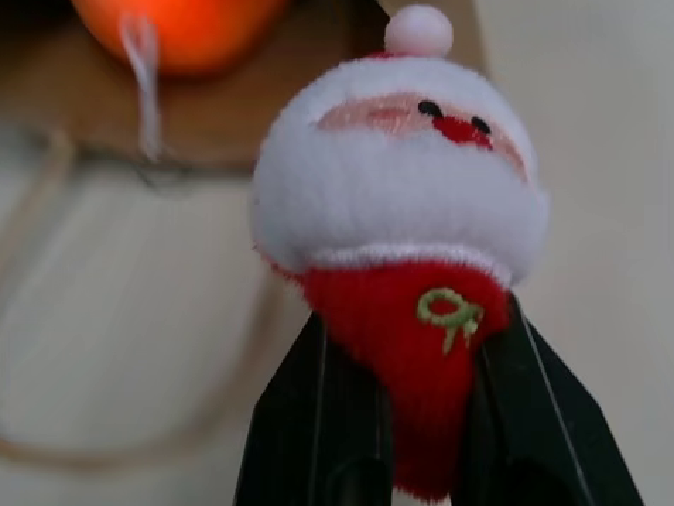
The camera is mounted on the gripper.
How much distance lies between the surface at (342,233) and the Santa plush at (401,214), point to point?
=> 8 millimetres
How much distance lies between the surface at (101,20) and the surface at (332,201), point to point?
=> 162 millimetres
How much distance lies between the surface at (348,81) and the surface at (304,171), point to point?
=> 22 millimetres
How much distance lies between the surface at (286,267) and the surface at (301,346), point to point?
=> 14 millimetres
